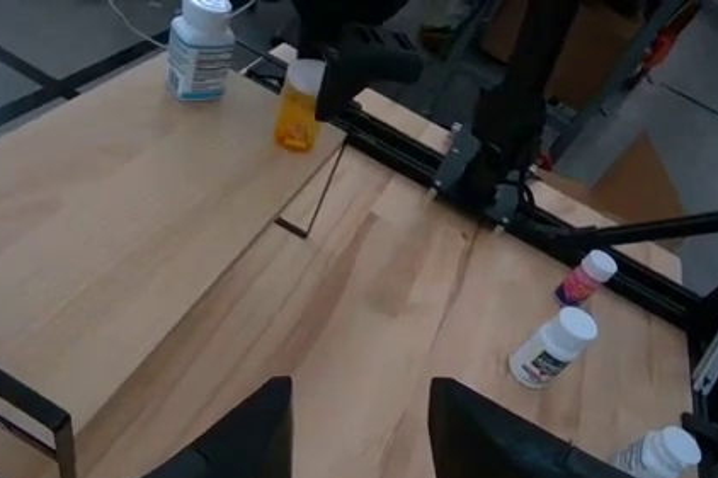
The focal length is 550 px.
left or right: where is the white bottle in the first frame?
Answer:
left
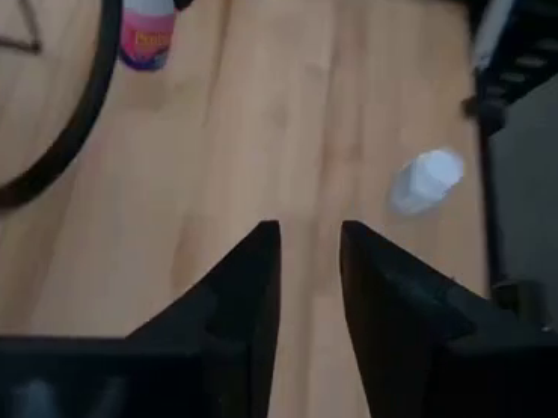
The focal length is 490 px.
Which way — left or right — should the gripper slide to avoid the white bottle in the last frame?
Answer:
left
